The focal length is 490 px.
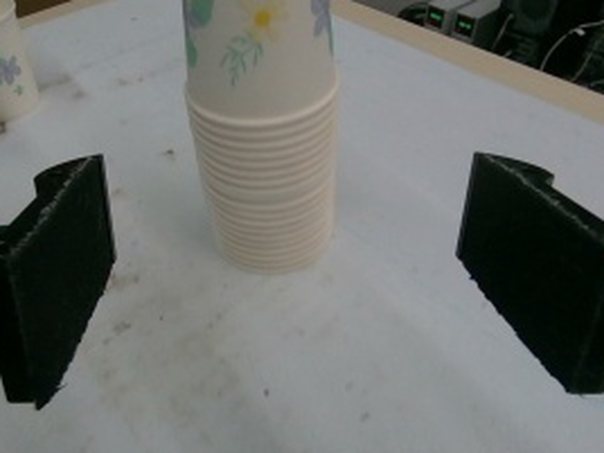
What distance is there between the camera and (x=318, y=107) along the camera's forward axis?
0.693 feet

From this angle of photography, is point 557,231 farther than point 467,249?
No

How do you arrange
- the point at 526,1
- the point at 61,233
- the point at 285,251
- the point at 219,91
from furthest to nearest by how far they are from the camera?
the point at 526,1, the point at 285,251, the point at 219,91, the point at 61,233

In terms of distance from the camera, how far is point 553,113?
0.38 m

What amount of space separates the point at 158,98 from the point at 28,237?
1.160ft

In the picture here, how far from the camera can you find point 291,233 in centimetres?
25.3

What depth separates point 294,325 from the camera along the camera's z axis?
0.821 feet

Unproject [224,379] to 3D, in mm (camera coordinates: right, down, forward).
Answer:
(-37, 72, 229)

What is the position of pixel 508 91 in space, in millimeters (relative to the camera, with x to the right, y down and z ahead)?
(159, -106, 397)

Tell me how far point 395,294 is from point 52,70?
374mm

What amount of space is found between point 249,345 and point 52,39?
418 mm

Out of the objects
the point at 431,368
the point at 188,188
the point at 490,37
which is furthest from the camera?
the point at 490,37

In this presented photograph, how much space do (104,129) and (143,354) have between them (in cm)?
20.6

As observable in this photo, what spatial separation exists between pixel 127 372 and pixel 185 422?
3.9 centimetres

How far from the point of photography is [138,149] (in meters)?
0.35

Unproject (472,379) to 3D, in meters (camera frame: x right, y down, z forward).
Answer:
(0.076, 0.069, 0.233)

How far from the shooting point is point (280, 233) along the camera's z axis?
0.25 m

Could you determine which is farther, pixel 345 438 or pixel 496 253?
pixel 345 438

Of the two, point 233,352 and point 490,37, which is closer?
point 233,352

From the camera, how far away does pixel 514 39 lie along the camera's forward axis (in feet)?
4.84

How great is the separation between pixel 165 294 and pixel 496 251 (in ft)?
0.65

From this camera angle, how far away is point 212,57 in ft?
0.62

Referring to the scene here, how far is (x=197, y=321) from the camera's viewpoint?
25.1 cm
